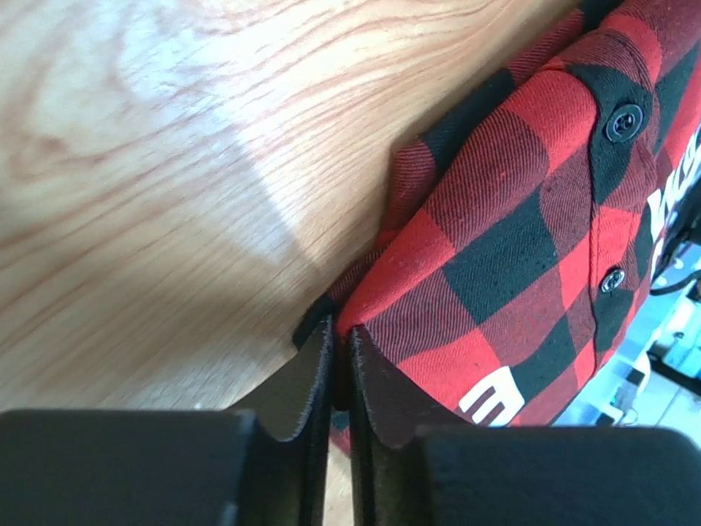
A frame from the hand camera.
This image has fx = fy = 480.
Prompt: Would you say the spot at pixel (697,425) or the spot at pixel (686,47) is farther from the camera?
Response: the spot at pixel (697,425)

Prompt: Does the camera see the spot at pixel (401,340) at a greater distance than the spot at pixel (342,125)? Return a boolean.
Response: true

Prompt: Is the spot at pixel (169,155) more distant from the camera than 8.9 in? Return a boolean.
Response: false

Prompt: Which is closer: the spot at pixel (153,367), the spot at pixel (289,313)?
Response: the spot at pixel (153,367)

Prompt: What's the spatial distance between the spot at pixel (153,367) and the spot at pixel (697,425)?
Response: 172.2 in

Prompt: Judging from the image, how far is the spot at pixel (289,313) from the spot at pixel (169,155)?
Response: 2.4 in

